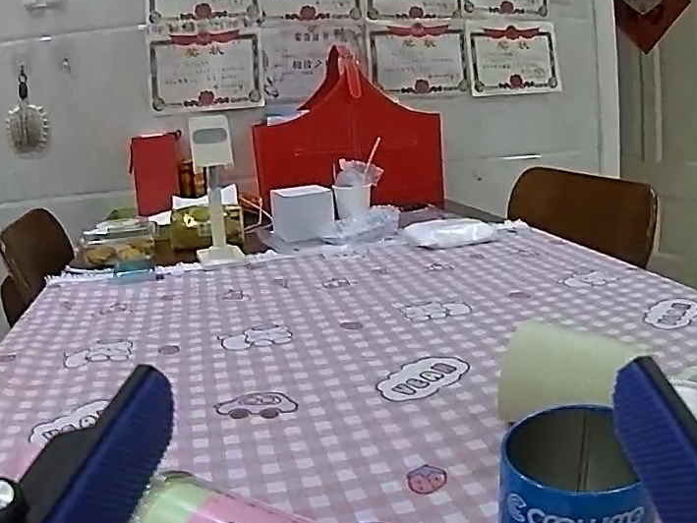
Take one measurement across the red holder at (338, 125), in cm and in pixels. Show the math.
Real size ≈ 36.1 cm
Edge pixels: (279, 122), (441, 129)
Size in pixels = √((441 − 279)² + (129 − 122)²) = 162 px
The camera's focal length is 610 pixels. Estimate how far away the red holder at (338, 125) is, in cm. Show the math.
Depth = focal length × real size ÷ size in pixels = 610 × 36.1 ÷ 162 = 135.9 cm
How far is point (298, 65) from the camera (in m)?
1.446
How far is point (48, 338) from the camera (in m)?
0.617
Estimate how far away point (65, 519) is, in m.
0.069
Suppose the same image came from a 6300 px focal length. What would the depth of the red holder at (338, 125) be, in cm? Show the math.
Depth = focal length × real size ÷ size in pixels = 6300 × 36.1 ÷ 162 = 1403.9 cm
